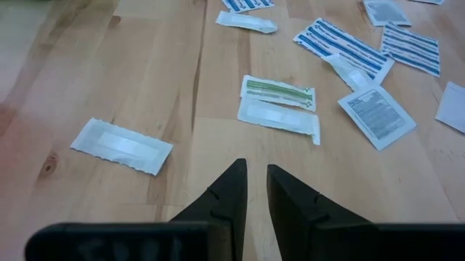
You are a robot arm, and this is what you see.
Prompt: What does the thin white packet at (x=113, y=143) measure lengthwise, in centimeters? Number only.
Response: 6.0

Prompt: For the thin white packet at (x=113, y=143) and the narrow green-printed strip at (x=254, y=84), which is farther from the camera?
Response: narrow green-printed strip

